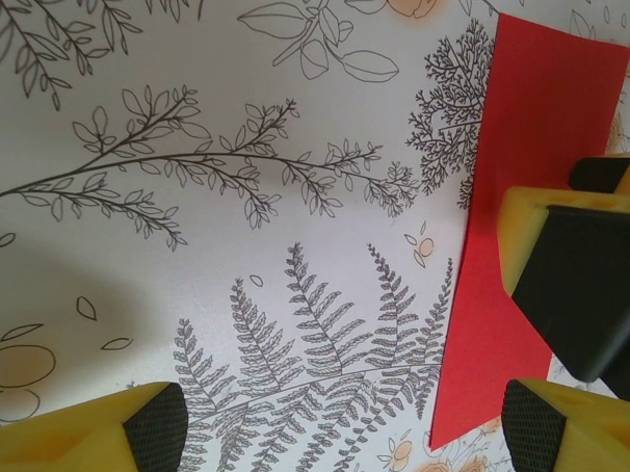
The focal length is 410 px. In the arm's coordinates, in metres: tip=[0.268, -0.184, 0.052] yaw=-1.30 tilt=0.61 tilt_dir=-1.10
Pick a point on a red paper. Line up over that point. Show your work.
Red paper: at (555, 80)
Spot straight below the gripper: (269, 326)
Gap right in the image ≈ 0.132 m
Gap up in the image ≈ 0.073 m
Image right, in the arm's axes = (cos(yaw), sin(yaw)) = (cos(-1.30), sin(-1.30)) = (0.267, -0.964)
Image up, in the arm's axes = (-sin(yaw), cos(yaw)) = (0.964, 0.267)
Move = gap right * image right + gap up * image up = 0.132 * (0.267, -0.964) + 0.073 * (0.964, 0.267) = (0.106, -0.108) m
New position = tip + move = (0.268, -0.184) + (0.106, -0.108) = (0.374, -0.292) m
Distance to move = sqrt(0.106^2 + (-0.108)^2) = 0.151 m
Already lined up (within 0.02 m)? 0.151 >= 0.02, so no
